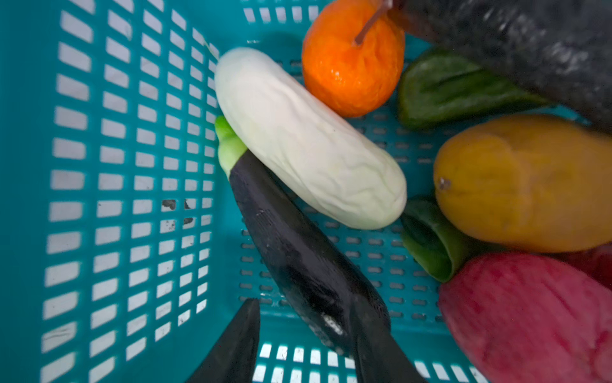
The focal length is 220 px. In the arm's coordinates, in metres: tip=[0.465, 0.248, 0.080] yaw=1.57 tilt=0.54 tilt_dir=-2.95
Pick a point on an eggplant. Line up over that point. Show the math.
Eggplant: pixel (319, 281)
Where the gripper would land: (304, 289)
Gap right in the image: about 0.008 m
Gap up in the image: about 0.004 m
Image right, in the arm's axes = (cos(yaw), sin(yaw)) = (cos(1.57), sin(1.57)) = (0.001, 1.000)
Image up, in the arm's axes = (-sin(yaw), cos(yaw)) = (-1.000, 0.001)
Move = gap right * image right + gap up * image up = 0.008 * (0.001, 1.000) + 0.004 * (-1.000, 0.001) = (-0.004, 0.008) m
New position = tip + move = (0.465, 0.248) + (-0.004, 0.008) = (0.461, 0.256) m
Distance to move = sqrt((-0.004)^2 + 0.008^2) = 0.009 m
Lined up to begin with (within 0.02 m)? 0.009 < 0.02, so yes
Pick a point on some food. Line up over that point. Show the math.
Food: pixel (523, 170)
Where the gripper would land: (304, 289)
Gap right in the image: about 0.093 m
Gap up in the image: about 0.055 m
Image right, in the arm's axes = (cos(yaw), sin(yaw)) = (cos(1.57), sin(1.57)) = (0.001, 1.000)
Image up, in the arm's axes = (-sin(yaw), cos(yaw)) = (-1.000, 0.001)
Move = gap right * image right + gap up * image up = 0.093 * (0.001, 1.000) + 0.055 * (-1.000, 0.001) = (-0.055, 0.093) m
New position = tip + move = (0.465, 0.248) + (-0.055, 0.093) = (0.410, 0.341) m
Distance to move = sqrt((-0.055)^2 + 0.093^2) = 0.108 m
Lined up to begin with (within 0.02 m)? 0.108 >= 0.02, so no
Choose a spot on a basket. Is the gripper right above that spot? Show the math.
Basket: pixel (132, 266)
Where the gripper would land: (304, 289)
Gap right in the image: about -0.080 m
Gap up in the image: about 0.016 m
Image right, in the arm's axes = (cos(yaw), sin(yaw)) = (cos(1.57), sin(1.57)) = (0.001, 1.000)
Image up, in the arm's axes = (-sin(yaw), cos(yaw)) = (-1.000, 0.001)
Move = gap right * image right + gap up * image up = -0.080 * (0.001, 1.000) + 0.016 * (-1.000, 0.001) = (-0.016, -0.080) m
New position = tip + move = (0.465, 0.248) + (-0.016, -0.080) = (0.449, 0.168) m
Distance to move = sqrt((-0.016)^2 + (-0.080)^2) = 0.082 m
Lined up (within 0.02 m)? 0.082 >= 0.02, so no
